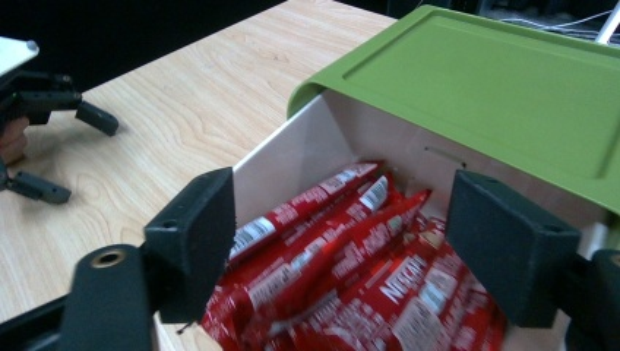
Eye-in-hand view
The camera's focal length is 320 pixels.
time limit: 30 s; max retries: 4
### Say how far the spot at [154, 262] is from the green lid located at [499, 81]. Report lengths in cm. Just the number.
17.5

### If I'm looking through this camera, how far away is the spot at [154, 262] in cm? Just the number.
6.6

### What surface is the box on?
The box is on a light wooden table.

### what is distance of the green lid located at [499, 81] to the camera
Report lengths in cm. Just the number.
16.3

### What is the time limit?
30 s

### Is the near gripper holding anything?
No, its jaws are open and empty

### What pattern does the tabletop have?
Light wood grain

